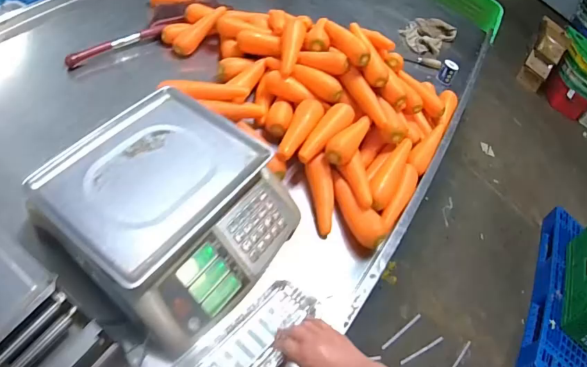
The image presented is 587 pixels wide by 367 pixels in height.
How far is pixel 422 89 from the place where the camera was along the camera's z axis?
105.1 centimetres

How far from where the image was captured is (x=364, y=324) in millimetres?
1552

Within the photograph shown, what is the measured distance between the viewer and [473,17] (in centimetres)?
188.8

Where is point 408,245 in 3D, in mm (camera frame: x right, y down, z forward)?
(537, 274, 1902)

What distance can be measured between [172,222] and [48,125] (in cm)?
40.2

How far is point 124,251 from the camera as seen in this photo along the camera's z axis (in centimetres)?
51.7

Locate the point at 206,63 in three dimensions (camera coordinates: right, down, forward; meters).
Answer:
(-0.213, -0.306, 1.038)

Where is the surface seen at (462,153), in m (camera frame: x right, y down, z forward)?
(1.031, -0.185, 2.439)

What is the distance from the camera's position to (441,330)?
161.8 cm

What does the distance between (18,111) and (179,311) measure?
0.566 m

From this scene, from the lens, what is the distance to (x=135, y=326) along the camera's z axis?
52.0cm

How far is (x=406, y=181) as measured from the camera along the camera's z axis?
33.89 inches

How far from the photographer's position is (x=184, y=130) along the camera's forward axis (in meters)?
0.690

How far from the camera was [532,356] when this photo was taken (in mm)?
1556
